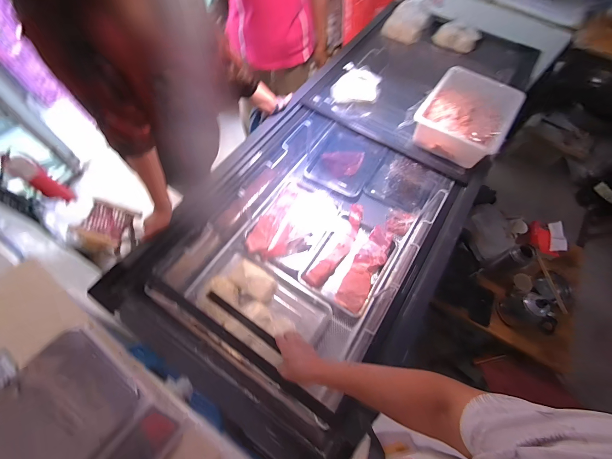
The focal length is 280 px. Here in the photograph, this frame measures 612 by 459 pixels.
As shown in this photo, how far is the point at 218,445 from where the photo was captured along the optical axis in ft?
1.94

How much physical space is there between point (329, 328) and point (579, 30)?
2.25m

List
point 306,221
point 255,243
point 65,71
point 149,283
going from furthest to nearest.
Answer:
point 306,221
point 255,243
point 149,283
point 65,71

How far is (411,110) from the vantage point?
1071 millimetres

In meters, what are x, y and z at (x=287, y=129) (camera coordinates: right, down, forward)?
(-0.078, -0.421, 1.166)

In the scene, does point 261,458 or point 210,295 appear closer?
point 261,458

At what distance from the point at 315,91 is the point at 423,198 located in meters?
0.72

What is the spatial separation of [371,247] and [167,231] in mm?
799

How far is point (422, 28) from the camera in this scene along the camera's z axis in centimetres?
144.4

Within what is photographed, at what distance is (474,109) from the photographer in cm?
113.2

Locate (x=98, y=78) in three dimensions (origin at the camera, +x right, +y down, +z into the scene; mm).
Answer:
(-458, -333, 612)

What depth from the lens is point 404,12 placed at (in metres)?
1.39

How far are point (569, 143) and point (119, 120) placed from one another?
2.88 metres

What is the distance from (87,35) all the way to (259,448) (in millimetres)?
962

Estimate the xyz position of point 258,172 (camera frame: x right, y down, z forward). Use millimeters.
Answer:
(-188, -227, 1103)

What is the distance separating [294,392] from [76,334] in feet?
1.66

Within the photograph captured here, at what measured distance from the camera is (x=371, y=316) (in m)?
1.06

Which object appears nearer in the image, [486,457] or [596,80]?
[486,457]

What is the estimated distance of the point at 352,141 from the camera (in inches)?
55.48

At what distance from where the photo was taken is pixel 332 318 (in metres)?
1.11

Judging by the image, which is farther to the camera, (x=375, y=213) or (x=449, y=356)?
(x=449, y=356)

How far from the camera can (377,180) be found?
4.692 ft

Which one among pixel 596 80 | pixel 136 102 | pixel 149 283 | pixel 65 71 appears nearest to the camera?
pixel 65 71
